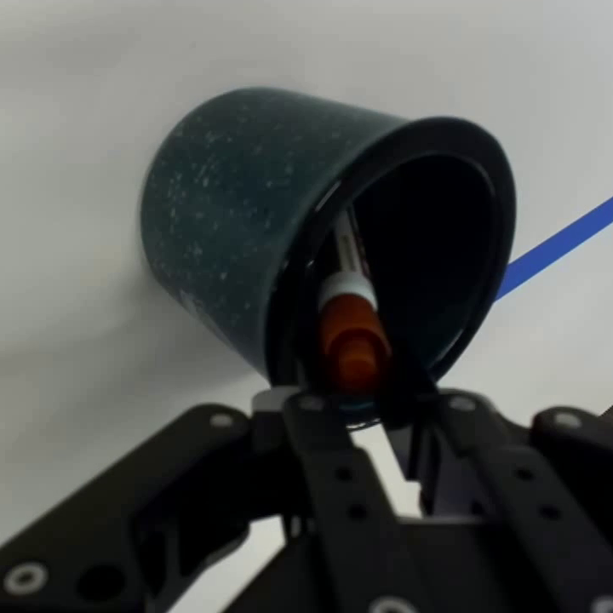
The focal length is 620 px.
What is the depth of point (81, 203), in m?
0.22
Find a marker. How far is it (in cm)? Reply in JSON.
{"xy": [356, 350], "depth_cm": 15.7}
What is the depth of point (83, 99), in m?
0.20
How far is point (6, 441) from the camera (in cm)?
23.9
